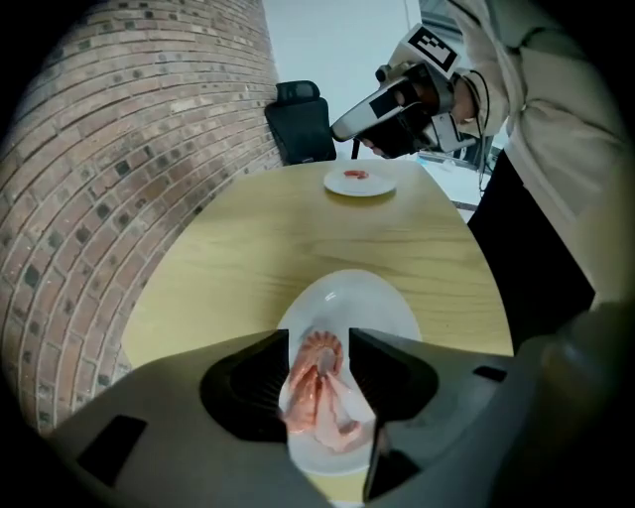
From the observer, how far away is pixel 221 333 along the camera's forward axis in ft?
0.45

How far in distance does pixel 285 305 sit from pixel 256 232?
14.4 centimetres

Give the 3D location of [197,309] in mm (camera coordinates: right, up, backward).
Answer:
(-165, -74, -161)

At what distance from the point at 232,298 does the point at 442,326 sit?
0.23m

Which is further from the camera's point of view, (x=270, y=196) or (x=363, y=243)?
(x=270, y=196)

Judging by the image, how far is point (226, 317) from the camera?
14.9 cm

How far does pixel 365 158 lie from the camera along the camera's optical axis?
1229mm

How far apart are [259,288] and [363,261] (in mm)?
128

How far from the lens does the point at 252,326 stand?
0.458 ft

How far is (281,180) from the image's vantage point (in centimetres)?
36.7

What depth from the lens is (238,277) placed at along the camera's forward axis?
184 mm

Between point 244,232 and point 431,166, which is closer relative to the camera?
point 244,232

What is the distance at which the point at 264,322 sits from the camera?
0.463 ft

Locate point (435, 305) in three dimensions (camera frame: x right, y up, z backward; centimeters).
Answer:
(11.4, -5.0, -12.2)

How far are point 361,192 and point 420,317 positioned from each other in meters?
0.21

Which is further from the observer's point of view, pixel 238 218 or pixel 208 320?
pixel 238 218

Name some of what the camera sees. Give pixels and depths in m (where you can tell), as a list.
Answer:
- white plate [367, 298]: 0.135 m
- black office chair [302, 125]: 0.900 m
- pink shrimp [317, 381]

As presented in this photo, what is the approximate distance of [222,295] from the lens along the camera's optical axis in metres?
0.17
